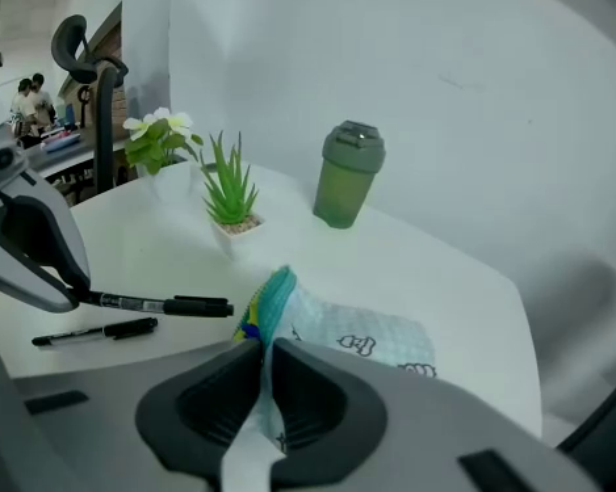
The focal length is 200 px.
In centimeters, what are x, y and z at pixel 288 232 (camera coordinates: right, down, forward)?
(-2.8, -1.9, 28.7)

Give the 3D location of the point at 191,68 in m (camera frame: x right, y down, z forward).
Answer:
(-0.288, -0.476, 0.355)

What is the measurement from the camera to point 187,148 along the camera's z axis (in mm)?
254

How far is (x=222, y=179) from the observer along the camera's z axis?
0.176 m

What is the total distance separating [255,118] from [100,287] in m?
0.563

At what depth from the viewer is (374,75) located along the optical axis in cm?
33.7

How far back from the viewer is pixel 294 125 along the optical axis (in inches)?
18.58

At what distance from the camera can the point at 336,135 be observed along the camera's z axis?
24.2 centimetres

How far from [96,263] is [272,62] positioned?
0.580 metres

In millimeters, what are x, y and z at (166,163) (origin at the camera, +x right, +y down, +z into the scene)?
(-205, -124, 231)

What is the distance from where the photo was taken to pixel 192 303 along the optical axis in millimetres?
112

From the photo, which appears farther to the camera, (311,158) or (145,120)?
(311,158)

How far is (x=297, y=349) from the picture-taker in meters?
0.091

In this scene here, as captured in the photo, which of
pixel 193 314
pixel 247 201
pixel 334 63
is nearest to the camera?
pixel 193 314

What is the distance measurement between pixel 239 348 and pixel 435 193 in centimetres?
48.5

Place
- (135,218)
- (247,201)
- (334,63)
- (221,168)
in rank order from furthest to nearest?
1. (334,63)
2. (135,218)
3. (247,201)
4. (221,168)

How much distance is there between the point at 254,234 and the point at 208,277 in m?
0.070

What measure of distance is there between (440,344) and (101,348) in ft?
1.127

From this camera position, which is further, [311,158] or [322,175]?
[311,158]

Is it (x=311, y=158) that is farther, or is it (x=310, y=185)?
(x=311, y=158)

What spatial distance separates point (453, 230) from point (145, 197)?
65.8 cm

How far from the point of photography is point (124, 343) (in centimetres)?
11.9

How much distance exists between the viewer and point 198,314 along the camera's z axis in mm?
113
